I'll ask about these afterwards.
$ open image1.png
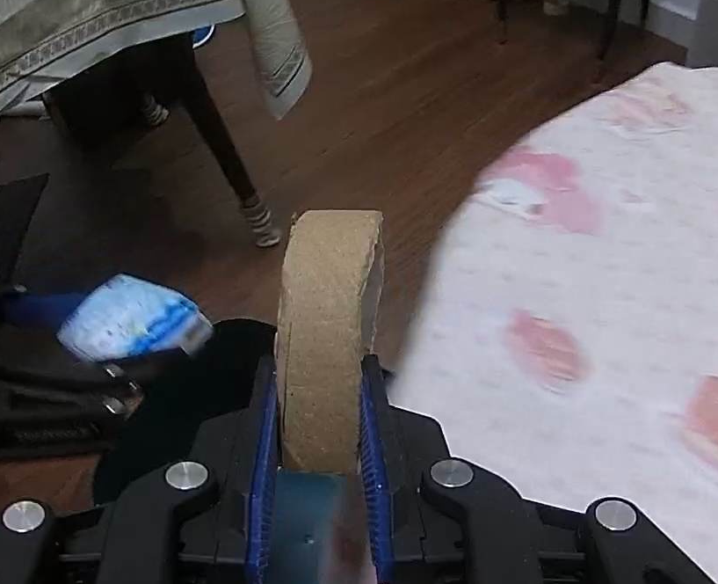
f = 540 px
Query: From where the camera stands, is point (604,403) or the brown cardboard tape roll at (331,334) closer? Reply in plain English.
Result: Going with the brown cardboard tape roll at (331,334).
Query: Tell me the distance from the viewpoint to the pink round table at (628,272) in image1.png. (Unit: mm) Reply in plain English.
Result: Maybe 169 mm.
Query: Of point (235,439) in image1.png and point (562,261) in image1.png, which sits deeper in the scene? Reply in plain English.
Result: That's point (562,261) in image1.png.
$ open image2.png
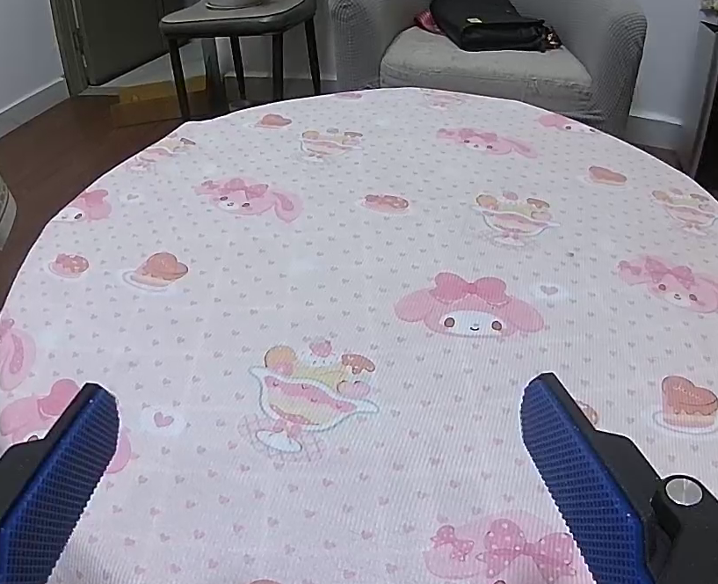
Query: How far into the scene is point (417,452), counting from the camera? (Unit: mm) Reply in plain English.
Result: It's 203 mm away.
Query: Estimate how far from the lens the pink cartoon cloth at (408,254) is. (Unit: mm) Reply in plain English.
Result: That's 301 mm.
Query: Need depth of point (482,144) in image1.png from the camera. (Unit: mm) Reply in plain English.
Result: The camera is 1046 mm from point (482,144) in image1.png.
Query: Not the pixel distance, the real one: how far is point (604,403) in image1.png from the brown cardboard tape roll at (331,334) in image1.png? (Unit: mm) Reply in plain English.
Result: Best guess: 85 mm.
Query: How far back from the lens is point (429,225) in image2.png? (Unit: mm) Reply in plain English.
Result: Close to 323 mm.
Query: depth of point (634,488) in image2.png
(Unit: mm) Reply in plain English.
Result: About 77 mm from the camera.
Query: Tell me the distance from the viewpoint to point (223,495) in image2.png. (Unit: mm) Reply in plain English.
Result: Around 187 mm.
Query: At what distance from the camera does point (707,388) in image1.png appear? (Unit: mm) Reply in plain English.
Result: Approximately 140 mm.
